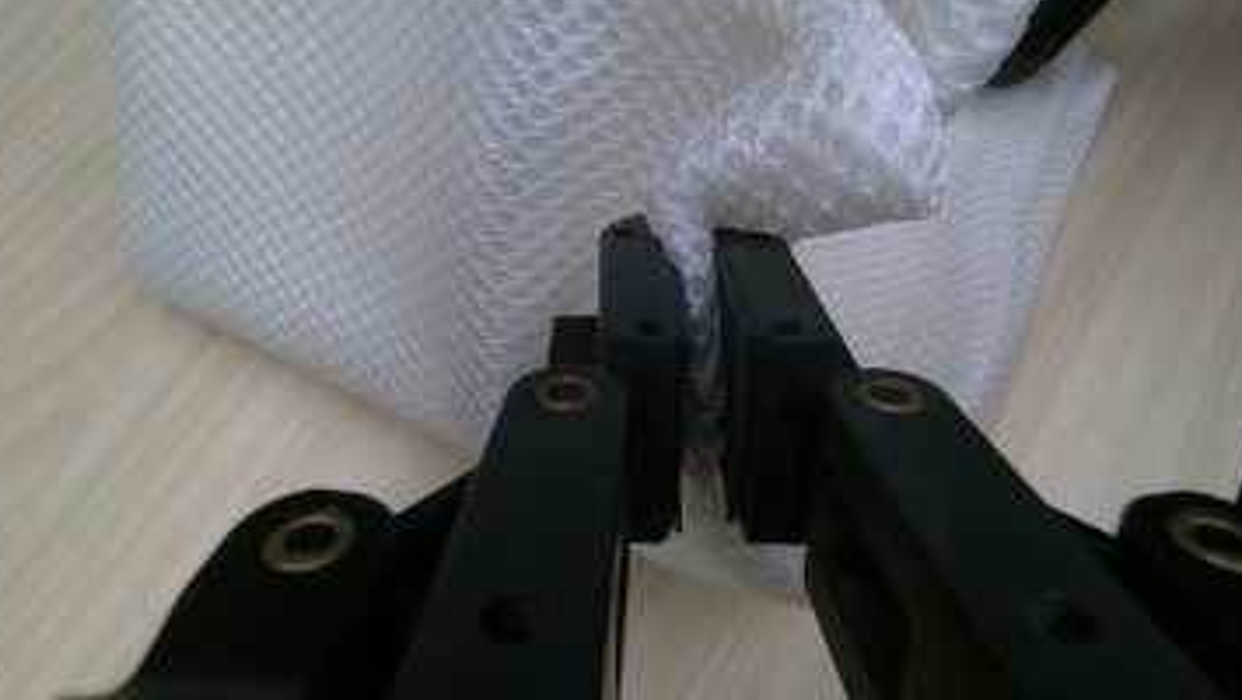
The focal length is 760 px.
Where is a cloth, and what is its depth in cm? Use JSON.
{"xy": [460, 57], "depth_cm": 13.3}
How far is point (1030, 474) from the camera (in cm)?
17.7
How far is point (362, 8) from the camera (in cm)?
13.1
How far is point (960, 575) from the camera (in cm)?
5.2
